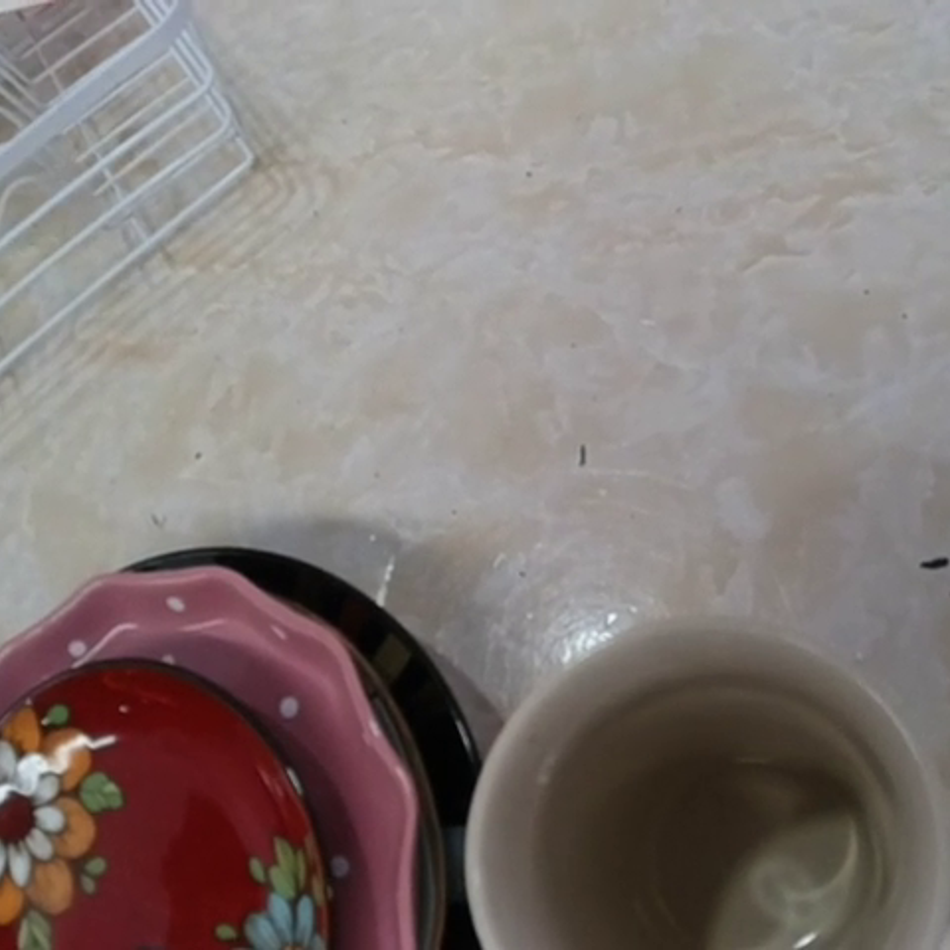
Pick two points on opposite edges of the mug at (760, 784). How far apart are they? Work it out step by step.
Actual size ≈ 8.8 cm
Edges: (479, 784), (939, 784)
Size in the image = 939 - 479 = 460 px
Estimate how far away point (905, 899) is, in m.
0.17
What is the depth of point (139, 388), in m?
0.43
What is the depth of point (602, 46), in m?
0.45
